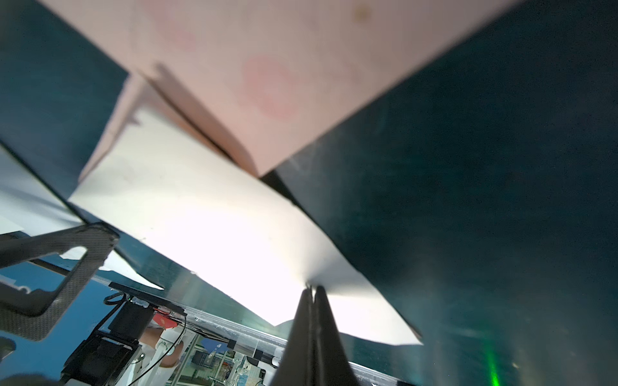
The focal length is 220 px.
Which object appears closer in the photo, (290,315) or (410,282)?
(410,282)

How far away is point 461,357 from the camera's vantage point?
112mm

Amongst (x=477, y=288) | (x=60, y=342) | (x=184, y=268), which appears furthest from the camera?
(x=60, y=342)

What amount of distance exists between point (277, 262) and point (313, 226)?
0.035 metres

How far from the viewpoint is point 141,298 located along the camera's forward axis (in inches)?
16.98

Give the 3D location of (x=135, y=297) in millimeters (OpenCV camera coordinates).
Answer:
(-353, 222, 441)

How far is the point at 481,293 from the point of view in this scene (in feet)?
0.201

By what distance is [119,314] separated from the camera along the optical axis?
432 mm

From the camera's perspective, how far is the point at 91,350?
15.57 inches

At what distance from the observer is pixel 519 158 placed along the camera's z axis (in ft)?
0.103

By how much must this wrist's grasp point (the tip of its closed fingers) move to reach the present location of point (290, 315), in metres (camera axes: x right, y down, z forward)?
(-0.014, 0.041, 0.063)

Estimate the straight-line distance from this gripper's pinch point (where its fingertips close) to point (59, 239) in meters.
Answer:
0.134

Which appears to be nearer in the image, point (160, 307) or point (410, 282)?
point (410, 282)

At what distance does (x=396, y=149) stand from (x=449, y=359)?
5.59 inches

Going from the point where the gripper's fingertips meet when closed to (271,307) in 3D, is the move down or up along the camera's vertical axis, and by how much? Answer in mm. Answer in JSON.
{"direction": "down", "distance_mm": 31}

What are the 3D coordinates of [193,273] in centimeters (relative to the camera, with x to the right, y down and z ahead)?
(-8.2, 6.1, 15.3)

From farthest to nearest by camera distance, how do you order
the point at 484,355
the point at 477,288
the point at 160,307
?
the point at 160,307 → the point at 484,355 → the point at 477,288

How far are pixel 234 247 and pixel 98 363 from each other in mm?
542

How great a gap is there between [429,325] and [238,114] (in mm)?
104

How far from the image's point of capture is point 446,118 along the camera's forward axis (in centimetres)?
3.1

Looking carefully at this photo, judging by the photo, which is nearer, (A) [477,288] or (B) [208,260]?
(A) [477,288]

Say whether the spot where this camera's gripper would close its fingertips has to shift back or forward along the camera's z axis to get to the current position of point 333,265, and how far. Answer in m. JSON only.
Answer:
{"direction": "back", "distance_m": 0.023}

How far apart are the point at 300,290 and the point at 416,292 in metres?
0.054

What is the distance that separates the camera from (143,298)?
16.81 inches

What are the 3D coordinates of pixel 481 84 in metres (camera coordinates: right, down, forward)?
(0.021, -0.011, 0.027)

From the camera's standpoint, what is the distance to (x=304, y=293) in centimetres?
8.8
